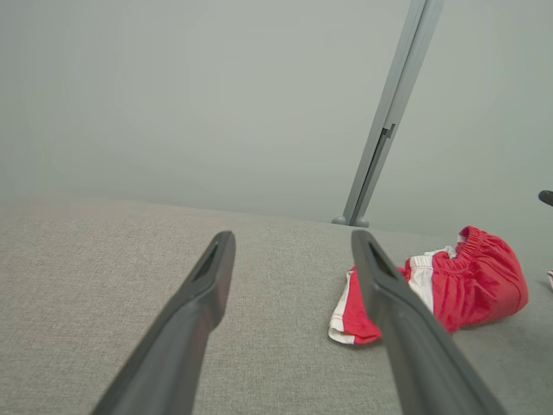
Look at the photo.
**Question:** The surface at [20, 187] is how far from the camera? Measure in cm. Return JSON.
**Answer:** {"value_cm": 70.6}

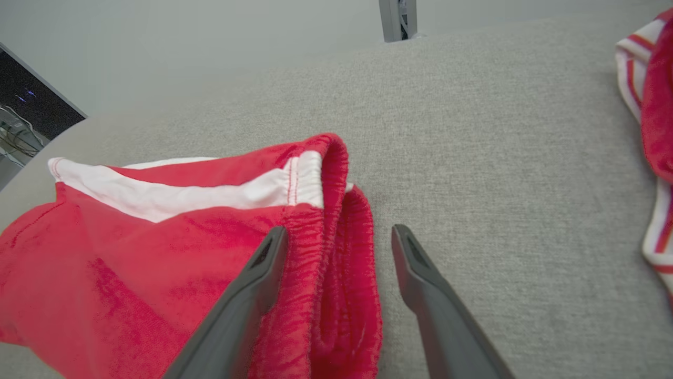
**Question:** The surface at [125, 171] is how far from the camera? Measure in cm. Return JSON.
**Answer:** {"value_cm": 21.8}

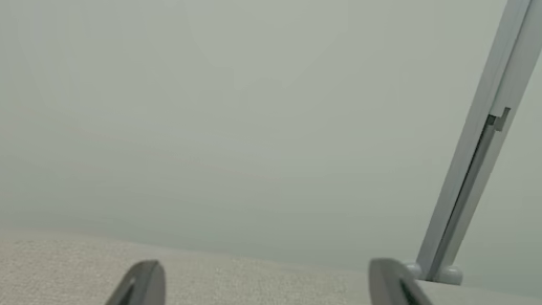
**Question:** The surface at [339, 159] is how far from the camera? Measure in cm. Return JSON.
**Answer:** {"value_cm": 74.7}

